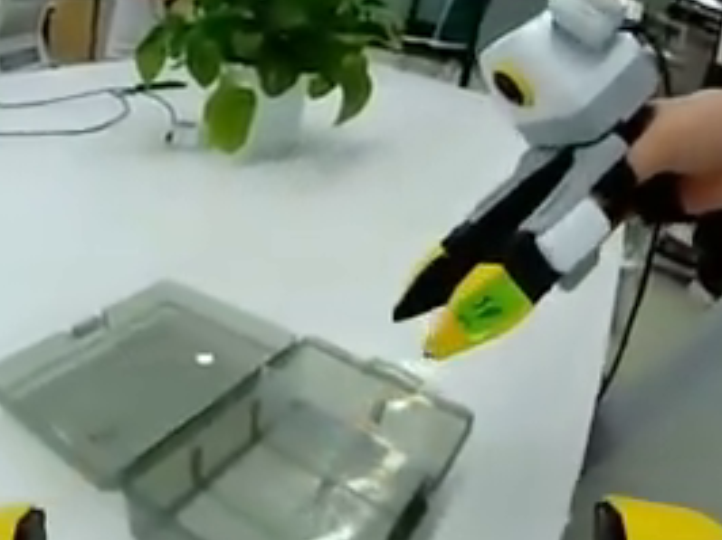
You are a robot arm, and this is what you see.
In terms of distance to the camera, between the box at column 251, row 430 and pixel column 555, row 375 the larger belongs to pixel column 555, row 375.
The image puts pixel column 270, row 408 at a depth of 32.7 cm.
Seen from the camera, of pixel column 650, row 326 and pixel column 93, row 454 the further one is pixel column 650, row 326.
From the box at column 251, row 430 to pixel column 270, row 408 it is 2.0 cm.
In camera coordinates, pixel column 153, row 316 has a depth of 36.8 cm.
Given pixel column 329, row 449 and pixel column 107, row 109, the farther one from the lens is pixel column 107, row 109.
